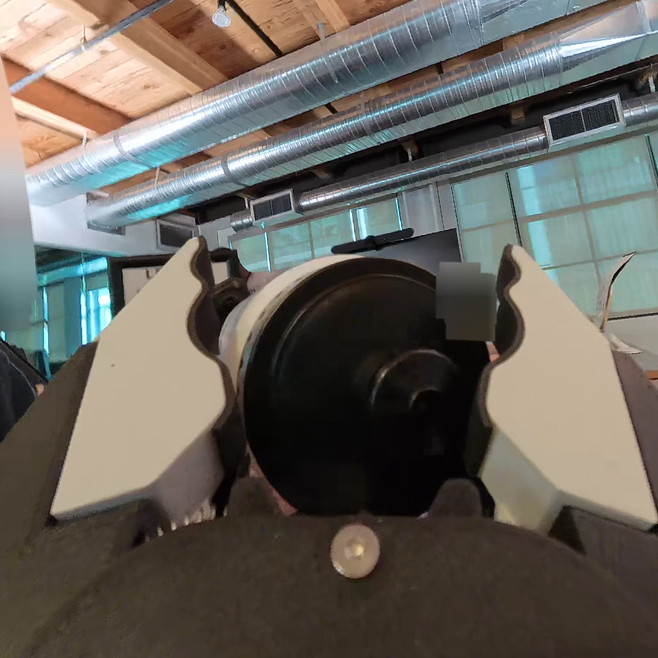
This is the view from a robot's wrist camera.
how far between the spot at pixel (645, 35) and the spot at pixel (581, 99)
[A] 1.8 m
[B] 0.3 m
[C] 1.0 m
[D] 0.6 m
A
How far does the spot at pixel (581, 99) lie from the point of view of this shot?
[A] 5.8 m
[B] 3.9 m
[C] 1.8 m
[D] 2.7 m
B
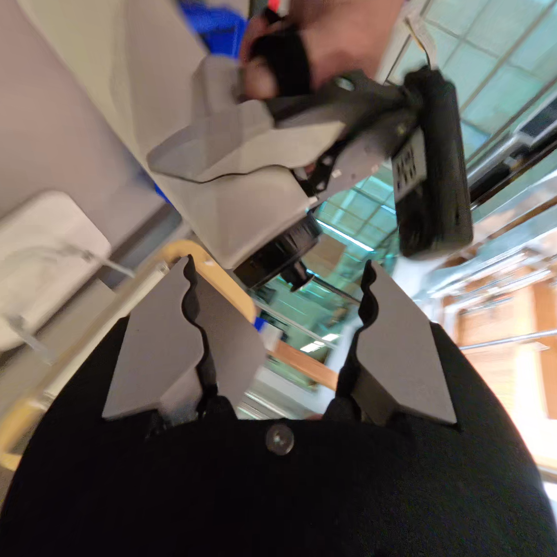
how far between the spot at pixel (535, 388) and the spot at pixel (504, 276)
[A] 0.3 m
[B] 1.3 m
[C] 0.7 m
[D] 2.4 m
B
How far does the spot at pixel (523, 305) lie from the point of view of this shot?
[A] 2.3 m
[B] 4.5 m
A
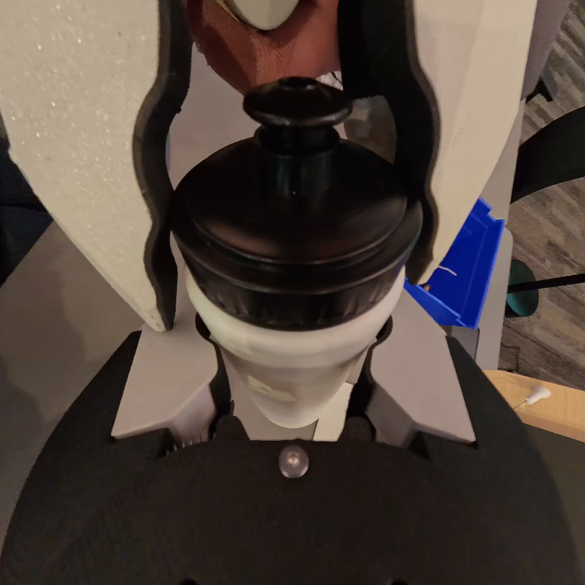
how far between the spot at pixel (245, 87) and the spot at pixel (131, 420)
[A] 0.2 m
[B] 0.1 m
B
How far does the spot at pixel (455, 290) lie from the point of view of this shot? A rough figure will do.
0.4 m
